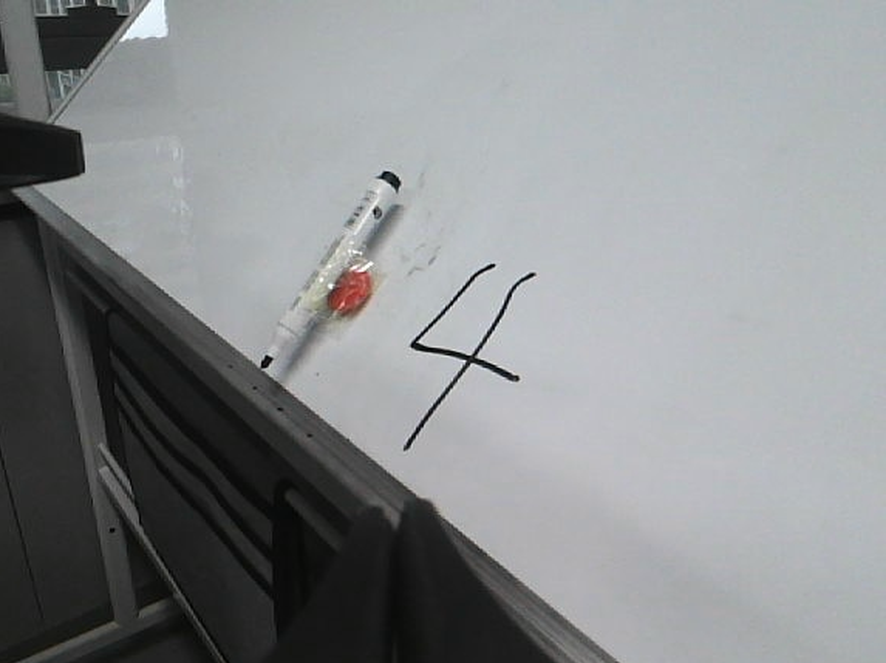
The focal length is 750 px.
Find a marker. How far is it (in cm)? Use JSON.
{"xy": [368, 215], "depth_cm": 42.2}
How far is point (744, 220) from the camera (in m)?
0.305
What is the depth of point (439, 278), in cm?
39.4
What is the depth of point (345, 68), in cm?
55.3
